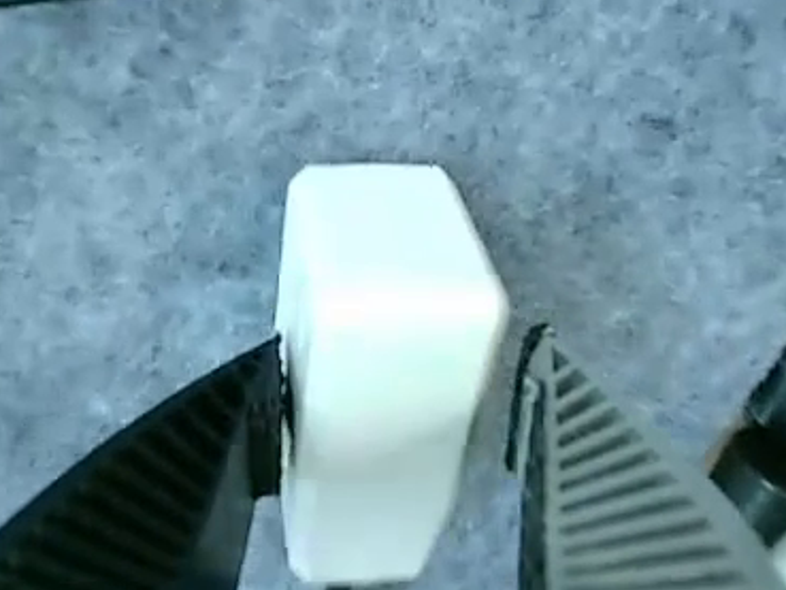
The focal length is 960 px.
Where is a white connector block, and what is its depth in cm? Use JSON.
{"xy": [386, 346], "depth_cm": 10.3}
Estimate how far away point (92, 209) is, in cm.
12.2
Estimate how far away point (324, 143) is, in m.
0.121
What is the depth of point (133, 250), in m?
0.125
